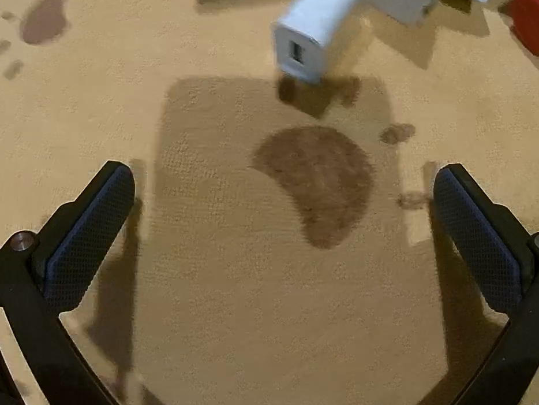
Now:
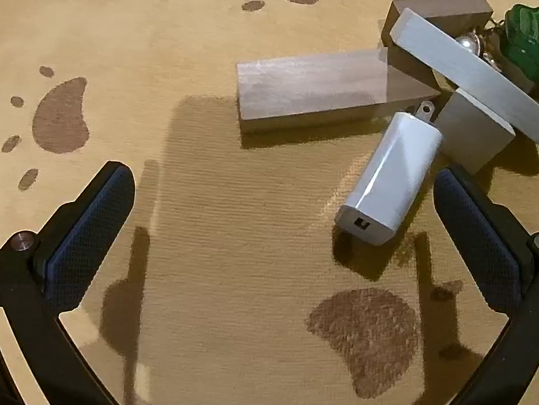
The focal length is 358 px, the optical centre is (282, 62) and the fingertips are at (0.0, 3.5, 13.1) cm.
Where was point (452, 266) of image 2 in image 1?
[400, 110]
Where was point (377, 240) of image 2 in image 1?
[318, 76]
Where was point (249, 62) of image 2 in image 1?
out of view
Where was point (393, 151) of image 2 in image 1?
out of view
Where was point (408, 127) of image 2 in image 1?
out of view
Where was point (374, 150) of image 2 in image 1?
out of view
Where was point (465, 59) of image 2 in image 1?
out of view
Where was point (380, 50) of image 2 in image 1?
out of view
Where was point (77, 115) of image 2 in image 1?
[58, 13]
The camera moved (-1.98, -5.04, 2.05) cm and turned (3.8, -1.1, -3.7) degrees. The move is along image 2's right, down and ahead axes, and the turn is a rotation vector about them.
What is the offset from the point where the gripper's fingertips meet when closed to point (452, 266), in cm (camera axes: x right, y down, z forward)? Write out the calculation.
In image 1: (400, 110)
Lens distortion: too large to triangulate
Depth by eye ≈ 11.4 cm
Right of the camera ≈ 6.8 cm
Down from the camera ≈ 8.1 cm
From the fingertips = (right, down, depth) − fingertips = (6.8, 8.1, 11.4) − (0.0, 3.5, 13.1) = (6.8, 4.6, -1.7) cm
Between the fingers? no
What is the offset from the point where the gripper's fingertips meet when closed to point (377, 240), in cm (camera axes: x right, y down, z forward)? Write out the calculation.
In image 1: (318, 76)
Lens distortion: too large to triangulate
Depth by eye ≈ 11.2 cm
Right of the camera ≈ 3.4 cm
Down from the camera ≈ 6.3 cm
From the fingertips = (right, down, depth) − fingertips = (3.4, 6.3, 11.2) − (0.0, 3.5, 13.1) = (3.4, 2.8, -1.9) cm
Between the fingers? no
